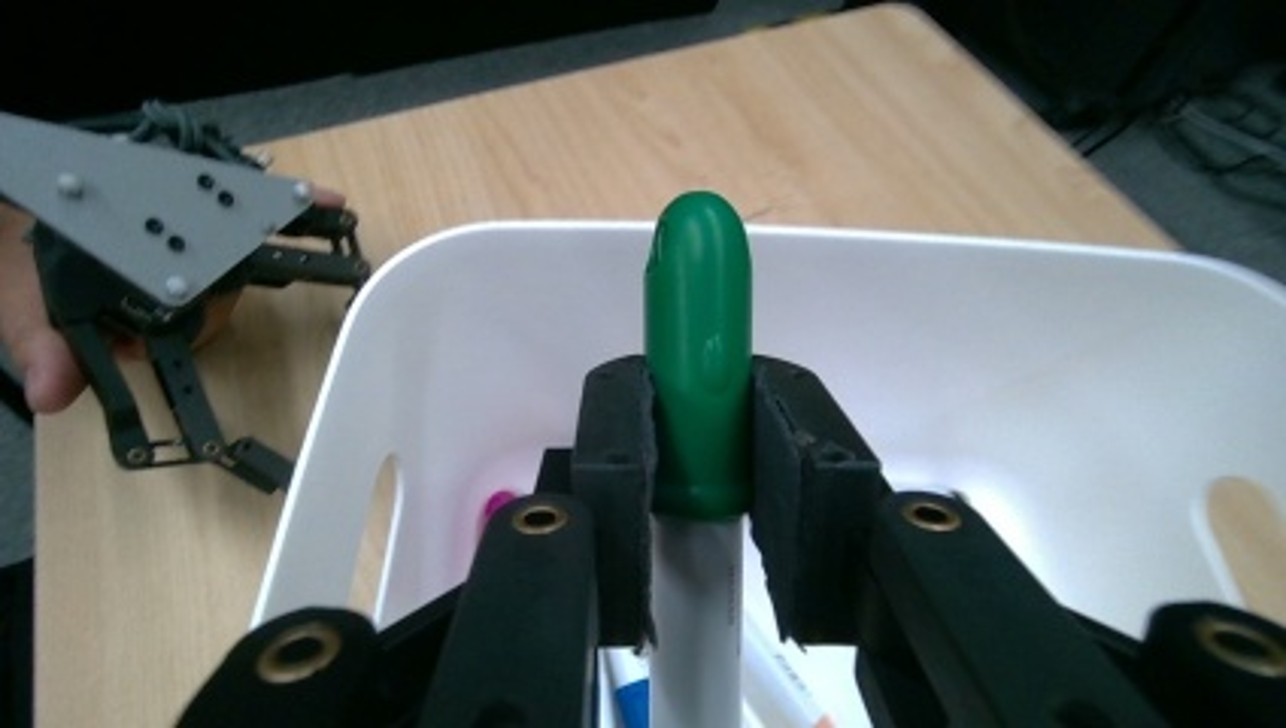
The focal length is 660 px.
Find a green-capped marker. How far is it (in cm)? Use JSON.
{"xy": [699, 265], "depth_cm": 9.7}
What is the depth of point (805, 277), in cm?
19.4
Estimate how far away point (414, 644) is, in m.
0.064
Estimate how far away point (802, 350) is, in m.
0.227
